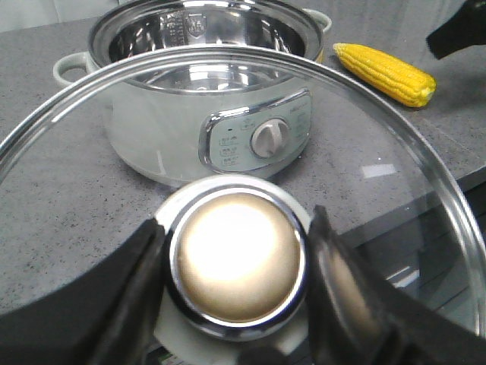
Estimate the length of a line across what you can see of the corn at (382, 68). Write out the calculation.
Actual span ≈ 4.9 cm
Edge pixels: (374, 86), (390, 55)
Apparent span = √((390 − 374)² + (86 − 55)²) = 35 px
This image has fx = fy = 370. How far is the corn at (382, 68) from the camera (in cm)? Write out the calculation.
Depth = focal length × actual span ÷ apparent span = 370 × 4.9 ÷ 35 = 51.8 cm
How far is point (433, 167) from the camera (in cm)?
19.2
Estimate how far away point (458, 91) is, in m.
0.57
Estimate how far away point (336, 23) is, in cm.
75.0
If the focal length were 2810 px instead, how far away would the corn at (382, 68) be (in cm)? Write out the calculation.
Depth = focal length × actual span ÷ apparent span = 2810 × 4.9 ÷ 35 = 393.4 cm
